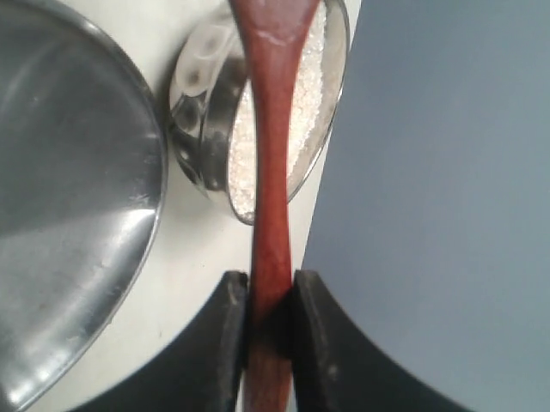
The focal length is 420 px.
The surface at column 315, row 299 and the surface at column 73, row 31 sit about five inches from each other.
Measured point to point, the surface at column 313, row 232 and the surface at column 13, row 217 are eighteen inches apart.
Of the surface at column 430, row 134 and the surface at column 313, row 232, the lower depth value goes to the surface at column 430, row 134.
Ranking the surface at column 73, row 31 and the surface at column 542, row 253 by depth, the farther comes out as the surface at column 542, row 253.
The camera depth at the surface at column 315, row 299 is four inches.
The real-world distance between the surface at column 430, row 134 and the surface at column 115, row 391 is approximately nineteen inches.
The picture puts the surface at column 13, row 217 at a depth of seven inches.
